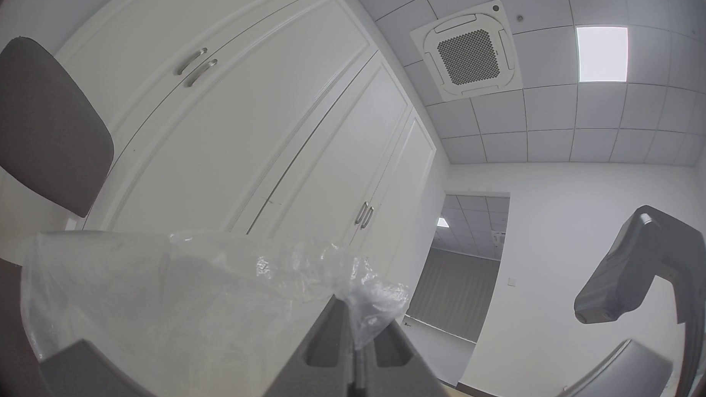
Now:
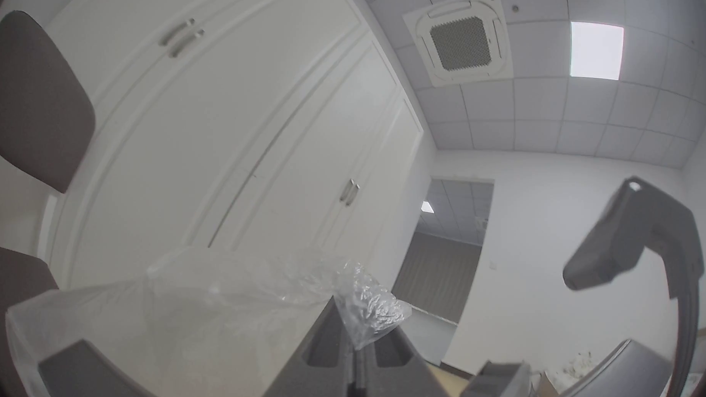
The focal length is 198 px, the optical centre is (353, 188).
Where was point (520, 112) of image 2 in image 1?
[532, 122]
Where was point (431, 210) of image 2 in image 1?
[447, 226]
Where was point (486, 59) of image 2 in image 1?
[494, 71]
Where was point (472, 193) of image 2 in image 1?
[487, 207]
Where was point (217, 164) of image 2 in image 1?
[233, 191]
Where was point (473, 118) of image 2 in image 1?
[485, 131]
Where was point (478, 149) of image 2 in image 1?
[491, 162]
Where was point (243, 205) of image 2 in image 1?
[259, 230]
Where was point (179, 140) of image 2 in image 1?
[196, 168]
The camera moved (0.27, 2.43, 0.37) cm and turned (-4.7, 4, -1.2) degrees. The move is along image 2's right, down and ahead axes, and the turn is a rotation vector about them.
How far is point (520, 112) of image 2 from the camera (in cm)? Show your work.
Same point in image 1: (532, 122)
Lens distortion: too large to triangulate
Estimated depth ≈ 164.5 cm
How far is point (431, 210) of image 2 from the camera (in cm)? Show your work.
Same point in image 1: (447, 226)
Lens distortion: small
Corrected for the turn = (447, 226) rotated by (4.7, -4, 1.2) degrees = (429, 210)
Parallax in x = 429 − 431 = -2 px, too small to triangulate
Estimated depth ≈ 500.3 cm
